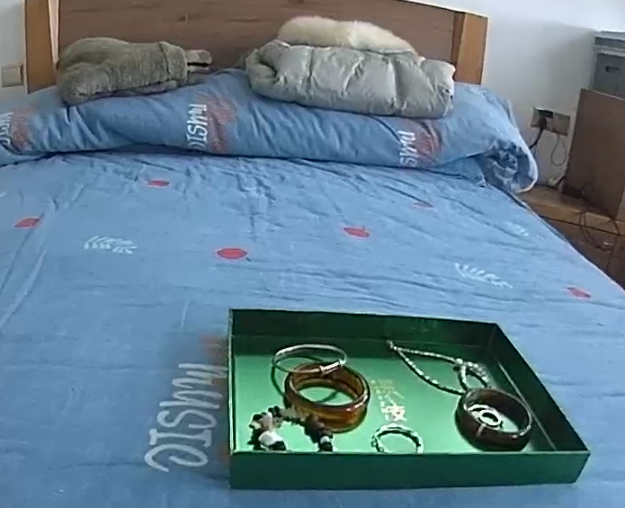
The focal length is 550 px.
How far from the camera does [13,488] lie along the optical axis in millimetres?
332

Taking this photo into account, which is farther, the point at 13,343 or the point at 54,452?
the point at 13,343

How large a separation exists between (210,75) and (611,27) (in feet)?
5.241

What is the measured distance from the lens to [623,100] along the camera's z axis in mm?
1711

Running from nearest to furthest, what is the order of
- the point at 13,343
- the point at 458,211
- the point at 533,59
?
1. the point at 13,343
2. the point at 458,211
3. the point at 533,59

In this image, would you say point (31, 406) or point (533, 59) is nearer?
point (31, 406)

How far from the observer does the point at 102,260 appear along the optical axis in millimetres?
723

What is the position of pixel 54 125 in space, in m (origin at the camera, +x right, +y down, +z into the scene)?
(-0.646, -0.369, 1.312)

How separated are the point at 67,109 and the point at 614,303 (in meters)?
1.322

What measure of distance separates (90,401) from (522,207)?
4.229 ft

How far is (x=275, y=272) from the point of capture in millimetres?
734

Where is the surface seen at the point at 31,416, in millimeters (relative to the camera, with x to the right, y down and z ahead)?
(-237, 129, 406)

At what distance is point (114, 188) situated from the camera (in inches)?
42.01

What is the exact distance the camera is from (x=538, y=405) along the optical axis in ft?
1.598

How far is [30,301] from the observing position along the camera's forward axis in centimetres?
59.8

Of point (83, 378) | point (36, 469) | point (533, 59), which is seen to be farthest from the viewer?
point (533, 59)

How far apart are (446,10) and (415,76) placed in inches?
21.80

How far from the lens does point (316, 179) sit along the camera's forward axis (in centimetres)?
125.3

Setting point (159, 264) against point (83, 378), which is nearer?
point (83, 378)

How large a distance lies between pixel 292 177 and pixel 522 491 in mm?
954

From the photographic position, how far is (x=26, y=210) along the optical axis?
0.924 m

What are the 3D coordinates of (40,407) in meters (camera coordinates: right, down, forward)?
(-0.233, 0.124, 0.419)

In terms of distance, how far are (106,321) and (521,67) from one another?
6.173 feet
